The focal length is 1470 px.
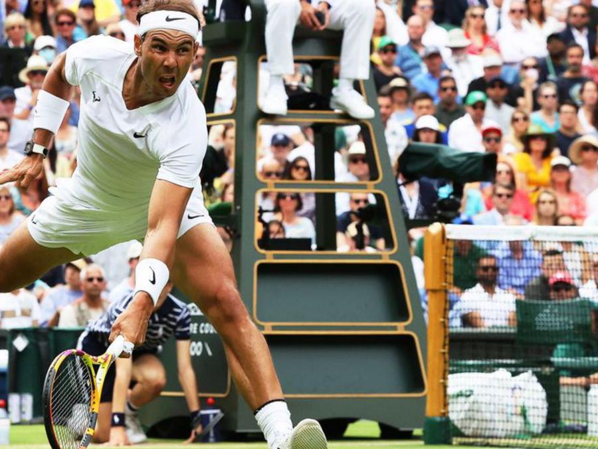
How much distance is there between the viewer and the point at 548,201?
15.6 m

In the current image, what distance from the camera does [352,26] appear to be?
1177 centimetres

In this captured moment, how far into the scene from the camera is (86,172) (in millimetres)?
7555

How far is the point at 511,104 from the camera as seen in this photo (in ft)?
60.4

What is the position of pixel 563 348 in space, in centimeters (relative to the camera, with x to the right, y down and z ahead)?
(218, 102, 1214)

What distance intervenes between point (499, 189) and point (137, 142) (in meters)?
9.38

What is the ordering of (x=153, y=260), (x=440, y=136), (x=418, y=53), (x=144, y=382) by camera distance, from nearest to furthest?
(x=153, y=260) < (x=144, y=382) < (x=440, y=136) < (x=418, y=53)

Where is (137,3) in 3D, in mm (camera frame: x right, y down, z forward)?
(-1689, -2312, 15333)

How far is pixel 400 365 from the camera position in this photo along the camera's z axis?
11967 mm

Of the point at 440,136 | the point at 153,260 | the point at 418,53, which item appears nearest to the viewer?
the point at 153,260

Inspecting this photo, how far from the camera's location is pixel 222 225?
1176 cm

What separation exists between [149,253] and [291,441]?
122cm

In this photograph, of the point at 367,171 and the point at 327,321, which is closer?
the point at 327,321

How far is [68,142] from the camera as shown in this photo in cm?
1613

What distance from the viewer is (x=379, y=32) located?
61.1ft

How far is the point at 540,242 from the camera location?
41.5 feet

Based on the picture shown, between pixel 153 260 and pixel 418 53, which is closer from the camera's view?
pixel 153 260

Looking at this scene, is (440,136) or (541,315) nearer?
(541,315)

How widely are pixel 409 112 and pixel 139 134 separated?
1063 cm

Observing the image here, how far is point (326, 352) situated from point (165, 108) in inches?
197

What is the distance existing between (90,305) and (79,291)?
0.41 metres

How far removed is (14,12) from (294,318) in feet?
24.4

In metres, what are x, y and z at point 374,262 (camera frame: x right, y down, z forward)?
(0.61, 0.31, 11.87)
